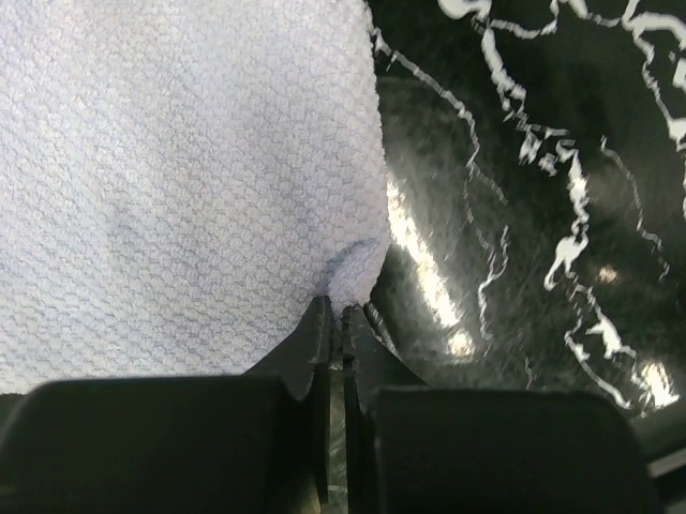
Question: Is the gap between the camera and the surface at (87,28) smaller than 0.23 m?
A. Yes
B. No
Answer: A.

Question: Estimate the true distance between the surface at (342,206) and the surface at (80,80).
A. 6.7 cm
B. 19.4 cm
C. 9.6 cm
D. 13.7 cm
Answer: C.

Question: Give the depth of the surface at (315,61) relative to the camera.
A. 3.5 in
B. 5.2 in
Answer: B.

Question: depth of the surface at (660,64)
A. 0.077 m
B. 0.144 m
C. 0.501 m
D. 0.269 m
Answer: B.

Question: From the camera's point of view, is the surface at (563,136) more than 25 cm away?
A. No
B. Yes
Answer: A.

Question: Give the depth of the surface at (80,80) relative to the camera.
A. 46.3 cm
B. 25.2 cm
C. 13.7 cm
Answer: C.

